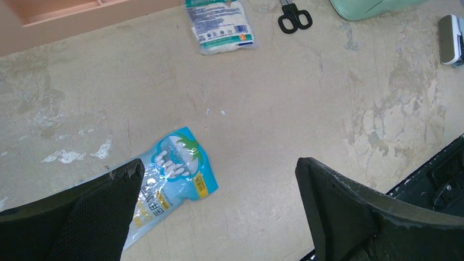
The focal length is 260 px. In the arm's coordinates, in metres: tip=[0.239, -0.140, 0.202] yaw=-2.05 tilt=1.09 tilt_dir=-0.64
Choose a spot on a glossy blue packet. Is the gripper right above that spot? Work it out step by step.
Glossy blue packet: pixel (179, 179)
Spot straight below the gripper: (190, 173)
Offset right in the image ~ -0.013 m
Offset up in the image ~ -0.008 m
Image right, in the arm's axes = (cos(yaw), sin(yaw)) = (cos(-2.05), sin(-2.05)) = (-0.461, -0.887)
Image up, in the arm's axes = (-sin(yaw), cos(yaw)) = (0.887, -0.461)
Move = offset right * image right + offset up * image up = -0.013 * (-0.461, -0.887) + (-0.008) * (0.887, -0.461) = (-0.001, 0.015) m
New position = tip + move = (0.239, -0.140) + (-0.001, 0.015) = (0.238, -0.125) m
Distance to move = sqrt((-0.001)**2 + 0.015**2) = 0.015 m
Lined up (within 0.02 m)? 0.015 < 0.02, so yes
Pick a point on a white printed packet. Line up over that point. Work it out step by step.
White printed packet: pixel (222, 32)
Spot straight below the gripper: (190, 173)
Offset right in the image ~ 0.036 m
Offset up in the image ~ 0.195 m
Image right, in the arm's axes = (cos(yaw), sin(yaw)) = (cos(-2.05), sin(-2.05)) = (-0.461, -0.887)
Image up, in the arm's axes = (-sin(yaw), cos(yaw)) = (0.887, -0.461)
Move = offset right * image right + offset up * image up = 0.036 * (-0.461, -0.887) + 0.195 * (0.887, -0.461) = (0.156, -0.122) m
New position = tip + move = (0.239, -0.140) + (0.156, -0.122) = (0.395, -0.262) m
Distance to move = sqrt(0.156**2 + (-0.122)**2) = 0.198 m
Lined up before moving (within 0.02 m)? 0.198 >= 0.02, so no
